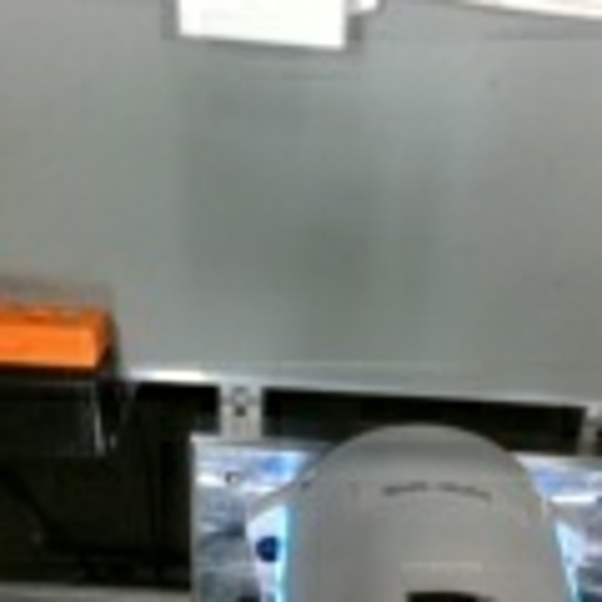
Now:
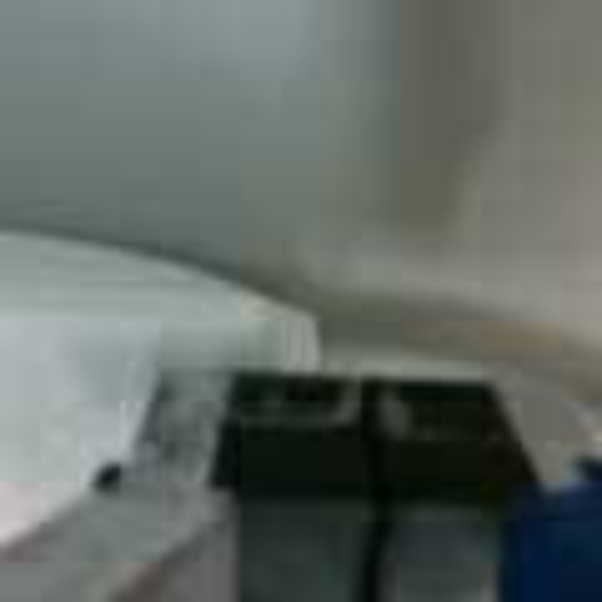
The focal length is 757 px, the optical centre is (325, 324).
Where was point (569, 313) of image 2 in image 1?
out of view
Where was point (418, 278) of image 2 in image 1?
out of view
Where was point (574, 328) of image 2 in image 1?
out of view
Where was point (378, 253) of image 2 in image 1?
out of view
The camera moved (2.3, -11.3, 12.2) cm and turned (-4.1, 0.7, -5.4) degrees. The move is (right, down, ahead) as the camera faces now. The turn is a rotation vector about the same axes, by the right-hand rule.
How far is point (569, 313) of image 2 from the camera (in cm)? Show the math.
Same point in image 1: out of view, so can't triangulate
Depth ≈ 7.6 cm
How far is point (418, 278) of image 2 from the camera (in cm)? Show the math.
Same point in image 1: out of view, so can't triangulate
Depth ≈ 7.5 cm
